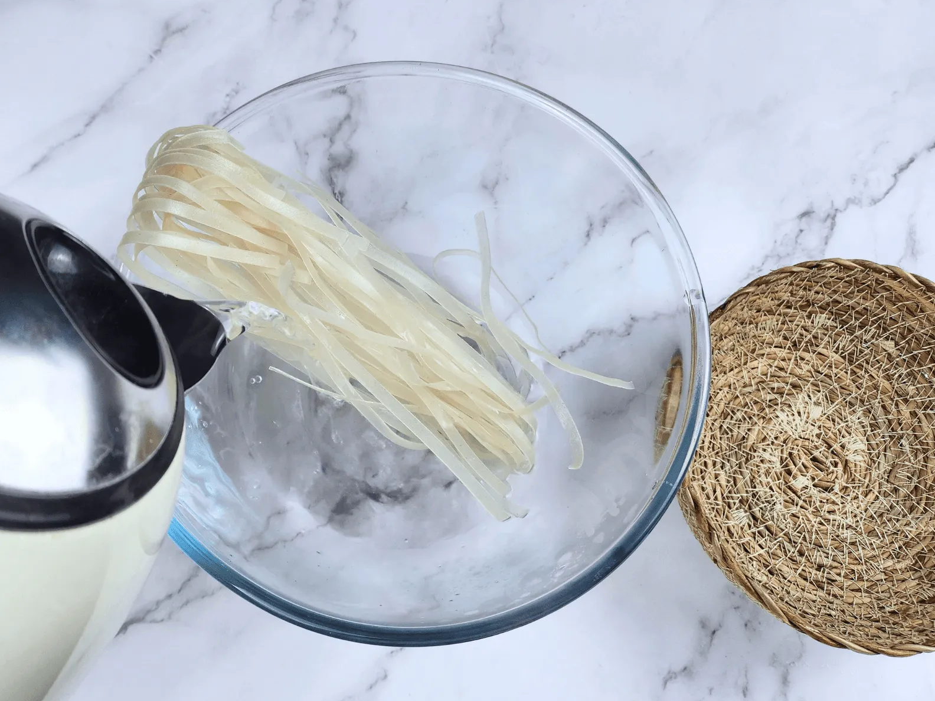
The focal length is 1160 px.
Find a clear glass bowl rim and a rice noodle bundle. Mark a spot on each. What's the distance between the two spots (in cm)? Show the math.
Clear glass bowl rim: pixel (683, 425), depth ≈ 44.9 cm
Rice noodle bundle: pixel (346, 308), depth ≈ 44.0 cm
Difference in the image plane ≈ 13.8 cm
Depth difference = 44.9 − 44.0 = 0.9 cm
Distance = √(difference in the image plane² + depth difference²) = √(13.8² + 0.9²) = 13.8 cm
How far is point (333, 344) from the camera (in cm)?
43.1
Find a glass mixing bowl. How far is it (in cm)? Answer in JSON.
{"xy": [581, 298], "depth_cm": 49.1}
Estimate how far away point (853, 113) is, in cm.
58.6
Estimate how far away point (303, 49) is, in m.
0.567
